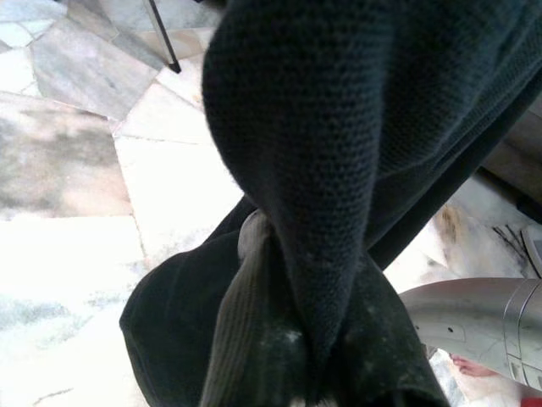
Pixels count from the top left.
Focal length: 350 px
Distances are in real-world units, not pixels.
Input: how far is it the spot at [138, 77] to the spot at [190, 216]
Tell me briefly.
Output: 46.1 centimetres
Input: Does the spot at [197, 179] appear deeper in the image than the spot at [388, 286]? Return a boolean.
Output: True
Input: How far does the spot at [113, 226] lie from the point of view of this shot? Tell me briefly.
Output: I'd estimate 76.8 centimetres.
Input: Find how much deeper the spot at [191, 173] is than the spot at [122, 287] in this image. Tell me briefly.
Output: Around 18.6 centimetres deeper.
